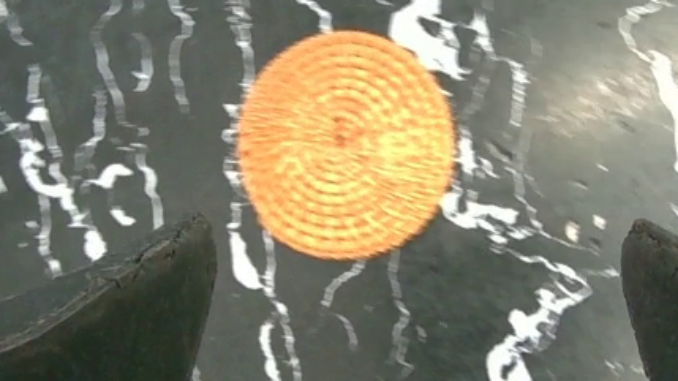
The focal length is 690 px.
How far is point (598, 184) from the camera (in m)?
0.284
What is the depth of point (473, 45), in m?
0.296
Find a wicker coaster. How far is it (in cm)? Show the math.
Pixel: (343, 116)
Endpoints: (346, 32), (346, 258)
Span in pixels = 258 - 32 = 226 px
Real span ≈ 9.9 cm
Distance from the camera = focal length · real span / span in pixels = 690 · 9.9 / 226 = 30.2 cm
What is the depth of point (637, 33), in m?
0.285
